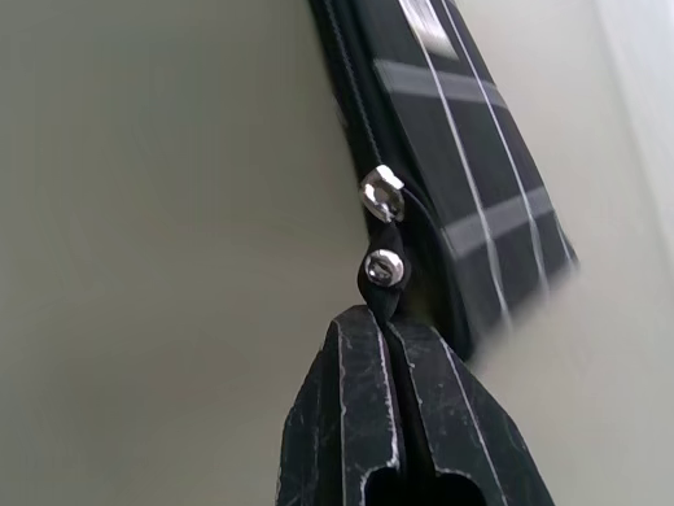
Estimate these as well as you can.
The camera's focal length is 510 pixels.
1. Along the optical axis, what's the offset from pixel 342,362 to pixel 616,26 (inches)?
Approx. 6.6 inches
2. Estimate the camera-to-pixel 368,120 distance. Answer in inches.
Approx. 4.1 inches
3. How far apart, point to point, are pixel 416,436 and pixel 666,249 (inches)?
Approx. 8.3 inches
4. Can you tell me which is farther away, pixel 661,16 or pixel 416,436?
Pixel 661,16
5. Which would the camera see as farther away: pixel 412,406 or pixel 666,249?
Pixel 666,249
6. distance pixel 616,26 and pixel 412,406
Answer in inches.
Approx. 9.7 inches
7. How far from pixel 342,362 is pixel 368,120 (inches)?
Approx. 2.1 inches
